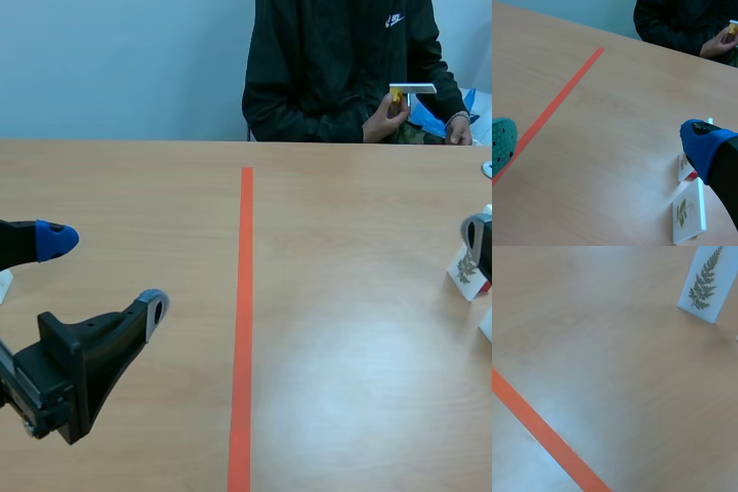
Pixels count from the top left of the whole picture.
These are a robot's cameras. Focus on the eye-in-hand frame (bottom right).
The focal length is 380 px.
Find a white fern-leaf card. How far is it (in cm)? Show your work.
Position in the image: (714, 271)
Endpoints: (692, 262), (734, 281)
Apparent span = sqrt((734 - 692)**2 + (281 - 262)**2) = 46 px
Real span ~ 5.5 cm
Distance = focal length * real span / apparent span = 380 * 5.5 / 46 = 45.4 cm
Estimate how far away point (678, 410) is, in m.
0.395
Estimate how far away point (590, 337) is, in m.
0.459
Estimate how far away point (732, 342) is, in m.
0.472
